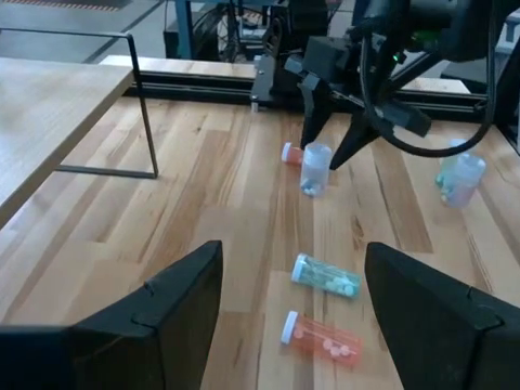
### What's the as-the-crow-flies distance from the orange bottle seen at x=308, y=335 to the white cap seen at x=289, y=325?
Estimated: 1 in.

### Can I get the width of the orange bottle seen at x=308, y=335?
1 in

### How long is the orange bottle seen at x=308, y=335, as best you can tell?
I'd say 3 in.

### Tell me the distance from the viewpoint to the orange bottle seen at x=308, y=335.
I'd say 12 in.

